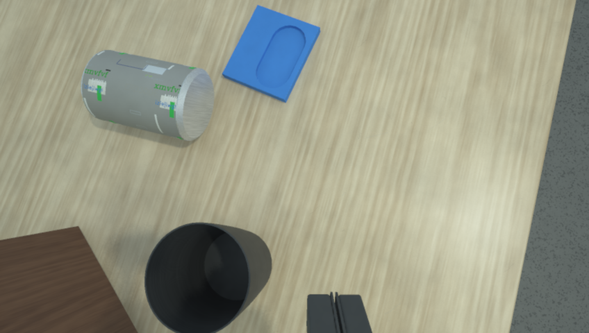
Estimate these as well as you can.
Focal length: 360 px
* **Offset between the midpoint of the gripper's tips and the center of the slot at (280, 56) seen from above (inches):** 8.9 inches
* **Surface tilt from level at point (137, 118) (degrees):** 58 deg
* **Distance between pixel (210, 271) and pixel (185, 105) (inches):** 6.6 inches
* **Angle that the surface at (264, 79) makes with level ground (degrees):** 0 deg
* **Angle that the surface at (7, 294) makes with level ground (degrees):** 72 deg
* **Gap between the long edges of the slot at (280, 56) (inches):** 1.5 inches
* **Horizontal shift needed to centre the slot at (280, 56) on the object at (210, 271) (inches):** 8.9 inches
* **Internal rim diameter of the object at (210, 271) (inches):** 3.0 inches
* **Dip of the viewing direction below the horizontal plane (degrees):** 78 deg
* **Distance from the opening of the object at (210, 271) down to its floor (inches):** 4.1 inches
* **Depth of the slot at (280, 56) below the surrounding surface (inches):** 0.2 inches
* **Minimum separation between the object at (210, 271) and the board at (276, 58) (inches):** 5.6 inches
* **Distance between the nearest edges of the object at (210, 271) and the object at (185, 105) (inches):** 3.7 inches
